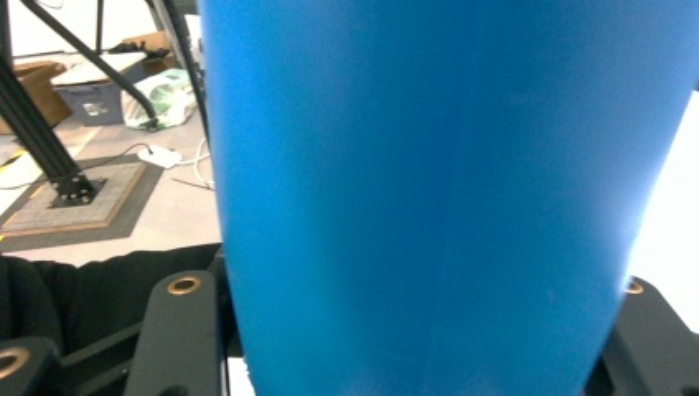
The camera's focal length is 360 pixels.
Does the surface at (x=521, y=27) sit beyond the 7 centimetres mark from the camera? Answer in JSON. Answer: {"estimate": false}
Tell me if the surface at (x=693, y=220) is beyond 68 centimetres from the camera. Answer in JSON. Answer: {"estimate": false}
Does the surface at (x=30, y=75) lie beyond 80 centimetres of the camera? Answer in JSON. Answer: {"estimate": true}
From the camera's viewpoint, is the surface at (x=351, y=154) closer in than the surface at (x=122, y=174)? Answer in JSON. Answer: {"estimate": true}
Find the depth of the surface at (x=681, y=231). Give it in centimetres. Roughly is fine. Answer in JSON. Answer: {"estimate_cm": 27}
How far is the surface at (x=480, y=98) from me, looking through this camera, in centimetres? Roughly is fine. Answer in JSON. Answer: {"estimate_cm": 4}
